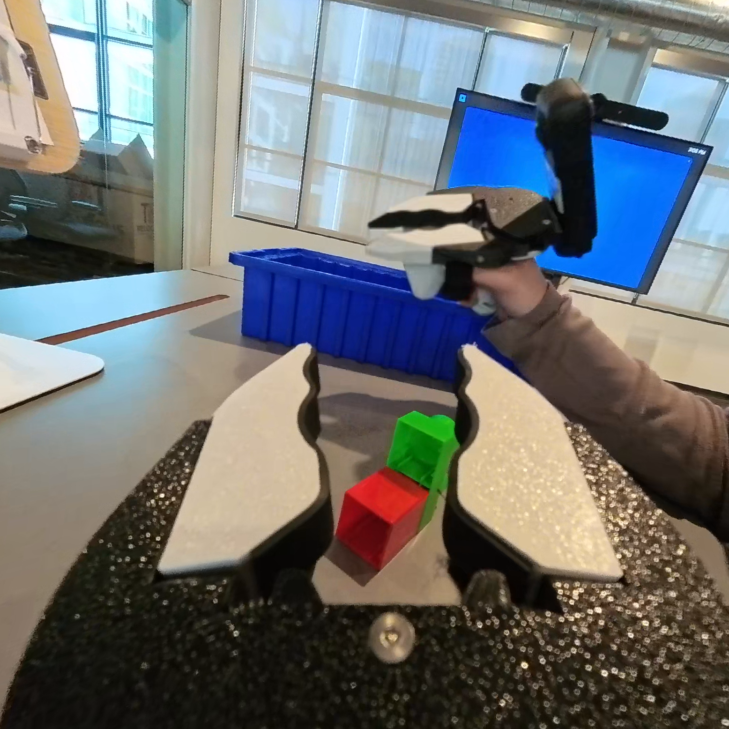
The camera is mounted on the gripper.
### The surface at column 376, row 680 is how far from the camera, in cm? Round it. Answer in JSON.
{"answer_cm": 4}

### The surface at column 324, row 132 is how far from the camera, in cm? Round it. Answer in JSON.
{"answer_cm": 396}

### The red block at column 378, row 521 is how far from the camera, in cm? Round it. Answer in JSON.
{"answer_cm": 18}

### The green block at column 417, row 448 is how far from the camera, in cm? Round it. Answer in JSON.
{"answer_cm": 21}

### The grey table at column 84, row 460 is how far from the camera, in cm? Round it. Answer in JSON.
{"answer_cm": 23}

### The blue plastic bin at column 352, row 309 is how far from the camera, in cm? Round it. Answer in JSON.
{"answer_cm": 46}

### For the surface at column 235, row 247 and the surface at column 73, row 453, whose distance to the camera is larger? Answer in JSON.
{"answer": "surface at column 235, row 247"}

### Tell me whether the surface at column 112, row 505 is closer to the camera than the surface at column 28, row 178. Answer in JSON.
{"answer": true}

